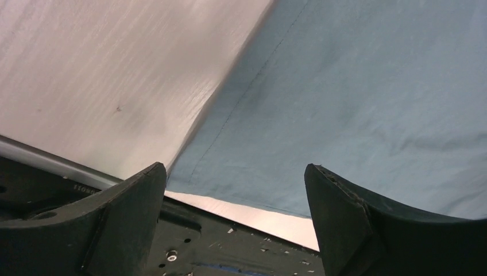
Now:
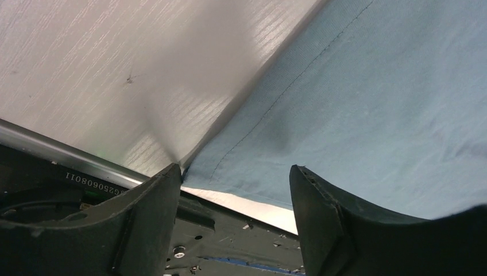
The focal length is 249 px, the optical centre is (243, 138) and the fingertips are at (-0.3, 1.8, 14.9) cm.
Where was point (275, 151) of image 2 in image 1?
[239, 156]
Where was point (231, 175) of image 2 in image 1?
[206, 180]
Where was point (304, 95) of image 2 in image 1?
[252, 109]
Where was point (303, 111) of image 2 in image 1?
[254, 121]
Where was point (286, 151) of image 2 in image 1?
[249, 156]
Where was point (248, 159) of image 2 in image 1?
[218, 164]
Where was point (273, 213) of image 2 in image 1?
[250, 215]
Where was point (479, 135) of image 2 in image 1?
[418, 130]
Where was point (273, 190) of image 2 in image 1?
[246, 192]
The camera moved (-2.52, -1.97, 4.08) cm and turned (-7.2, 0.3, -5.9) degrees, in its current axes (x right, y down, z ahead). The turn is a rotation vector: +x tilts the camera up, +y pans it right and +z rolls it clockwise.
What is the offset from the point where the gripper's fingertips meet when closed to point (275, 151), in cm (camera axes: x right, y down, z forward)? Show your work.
Same point in image 1: (239, 156)
Lens distortion: small
Without the rotation = (239, 156) rotated by (7.2, -0.3, 5.9) degrees = (237, 124)
Parallax in x = 237 - 275 = -38 px
Pixels from centre = 237 - 243 = -6 px
Depth = (focal length × move right - pixels from centre × move ahead) / parallax = (249 × (-2.52) - (-6) × 4.08) / (-38) = (-627.48 - (-24.48)) / (-38) = -603 / (-38) = 15.9 cm
Right of the camera = (x - centre x) × depth / focal length = (275 - 243) × 15.9 / 249 = 2.0 cm
Down from the camera = (y - centre y) × depth / focal length = (151 - 138) × 15.9 / 249 = 0.8 cm
From the fingertips = (right, down, depth) - fingertips = (2.0, 0.8, 15.9) - (-0.3, 1.8, 14.9) = (2.3, -1.0, 1.0) cm
Would the fingertips close on that exact spot? maybe
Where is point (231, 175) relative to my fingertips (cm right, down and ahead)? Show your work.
Same point in image 1: (206, 180)
Lens distortion: small
Without the rotation = (206, 180) rotated by (7.2, -0.3, 5.9) degrees = (203, 144)
Parallax in y = 144 - 175 = -31 px
Pixels from centre = 144 - 138 = 6 px
Depth = (focal length × move down - pixels from centre × move ahead) / parallax = (249 × (-1.97) - 6 × 4.08) / (-31) = (-490.53 - 24.48) / (-31) = -515.01 / (-31) = 16.6 cm
Right of the camera = (x - centre x) × depth / focal length = (231 - 243) × 16.6 / 249 = -0.8 cm
Down from the camera = (y - centre y) × depth / focal length = (175 - 138) × 16.6 / 249 = 2.5 cm
From the fingertips = (right, down, depth) - fingertips = (-0.8, 2.5, 16.6) - (-0.3, 1.8, 14.9) = (-0.5, 0.7, 1.7) cm
Would the fingertips close on that exact spot? maybe
